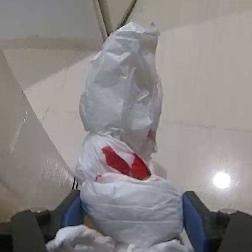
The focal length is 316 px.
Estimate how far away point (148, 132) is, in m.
0.161
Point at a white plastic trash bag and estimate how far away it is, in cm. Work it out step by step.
Position in the image: (129, 131)
Opposite edges: (116, 138), (132, 22)
Size in pixels = √((132 − 116)² + (138 − 22)²) = 117 px
Physical size ≈ 5.8 cm
Distance from the camera = focal length × physical size ÷ size in pixels = 316 × 5.8 ÷ 117 = 15.7 cm
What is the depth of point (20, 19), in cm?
115.6
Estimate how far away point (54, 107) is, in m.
1.048
